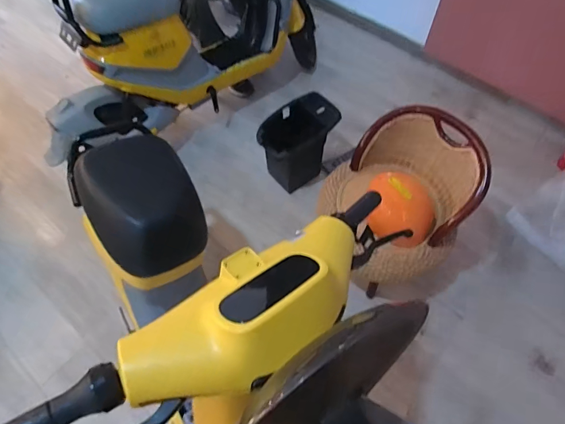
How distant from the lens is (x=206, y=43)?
6.052 feet

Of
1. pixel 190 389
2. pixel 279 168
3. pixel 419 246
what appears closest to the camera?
pixel 190 389

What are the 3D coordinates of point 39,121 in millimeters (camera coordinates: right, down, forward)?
(-1212, -453, 1981)

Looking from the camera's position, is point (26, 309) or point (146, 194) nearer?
point (146, 194)

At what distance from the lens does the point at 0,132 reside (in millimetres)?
1916

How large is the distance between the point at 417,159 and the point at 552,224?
0.77 meters

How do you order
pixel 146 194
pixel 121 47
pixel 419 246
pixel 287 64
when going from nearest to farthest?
pixel 146 194 < pixel 419 246 < pixel 121 47 < pixel 287 64

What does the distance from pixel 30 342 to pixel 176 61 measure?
1.20 meters

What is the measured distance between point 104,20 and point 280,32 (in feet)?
2.48

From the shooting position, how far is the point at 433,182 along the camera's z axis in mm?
1379

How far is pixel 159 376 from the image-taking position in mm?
431

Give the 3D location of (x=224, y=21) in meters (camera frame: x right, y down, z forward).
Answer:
(-0.321, -1.057, 2.161)

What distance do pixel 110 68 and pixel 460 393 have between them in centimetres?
176.0

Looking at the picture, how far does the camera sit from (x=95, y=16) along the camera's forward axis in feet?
4.46

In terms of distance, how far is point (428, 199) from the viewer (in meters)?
1.21

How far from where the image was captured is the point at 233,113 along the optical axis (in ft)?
6.39

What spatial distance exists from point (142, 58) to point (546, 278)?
1.86 meters

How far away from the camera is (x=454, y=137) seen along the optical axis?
120.4cm

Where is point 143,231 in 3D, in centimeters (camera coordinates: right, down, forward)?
(-31.9, 4.4, 90.2)

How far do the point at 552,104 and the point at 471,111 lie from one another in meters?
0.39

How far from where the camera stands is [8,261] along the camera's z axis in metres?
1.59

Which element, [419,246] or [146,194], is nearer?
[146,194]

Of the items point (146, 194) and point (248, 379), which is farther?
point (146, 194)
